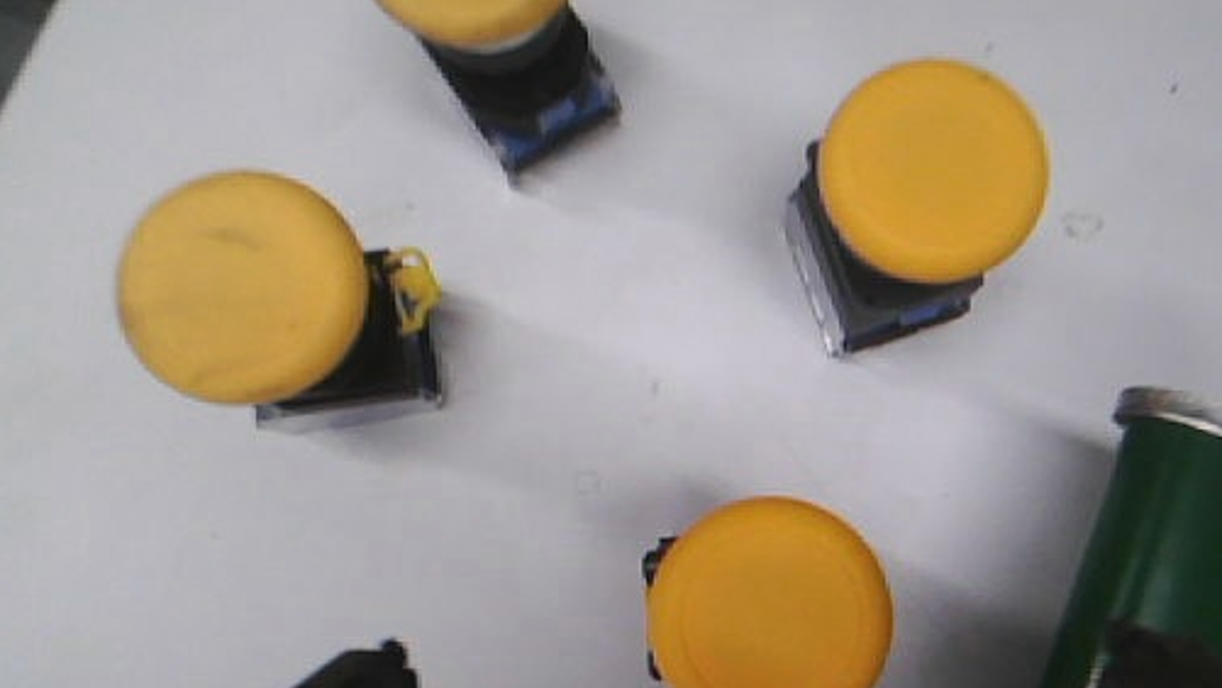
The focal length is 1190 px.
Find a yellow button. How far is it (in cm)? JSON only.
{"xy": [935, 147], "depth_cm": 19.7}
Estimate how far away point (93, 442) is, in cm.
25.6
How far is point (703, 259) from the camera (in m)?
0.269
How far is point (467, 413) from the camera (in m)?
0.262
